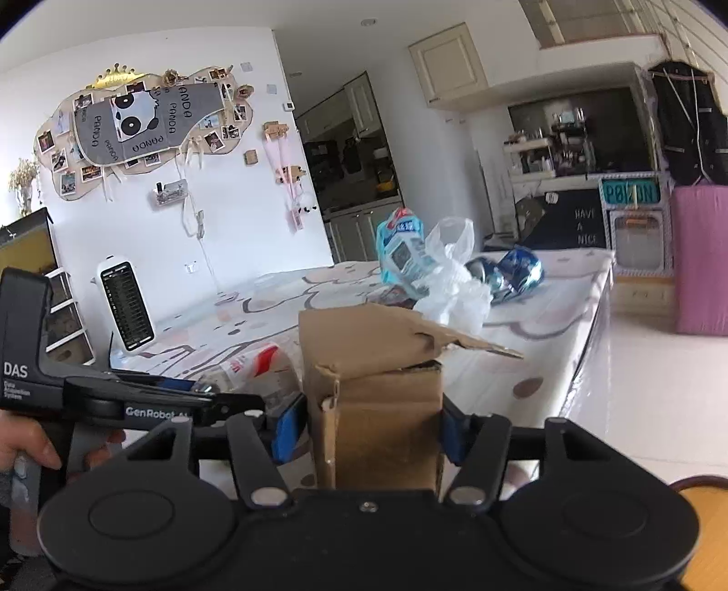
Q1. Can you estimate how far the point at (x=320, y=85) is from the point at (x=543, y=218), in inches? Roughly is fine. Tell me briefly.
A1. The straight-line distance between the point at (x=543, y=218) and the point at (x=320, y=85) is 81in.

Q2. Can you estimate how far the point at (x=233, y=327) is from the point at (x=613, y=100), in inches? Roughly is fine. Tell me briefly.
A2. The straight-line distance between the point at (x=613, y=100) and the point at (x=233, y=327) is 99in.

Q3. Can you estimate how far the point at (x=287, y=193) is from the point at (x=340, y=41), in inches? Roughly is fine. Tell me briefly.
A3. The straight-line distance between the point at (x=340, y=41) and the point at (x=287, y=193) is 47in.

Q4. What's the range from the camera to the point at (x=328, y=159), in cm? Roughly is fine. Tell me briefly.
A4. The point at (x=328, y=159) has a depth from the camera of 358cm.

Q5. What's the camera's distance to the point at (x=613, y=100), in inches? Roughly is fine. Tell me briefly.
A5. The point at (x=613, y=100) is at a depth of 58in.

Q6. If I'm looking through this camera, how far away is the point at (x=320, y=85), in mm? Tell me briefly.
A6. The range from the camera to the point at (x=320, y=85) is 2359mm.

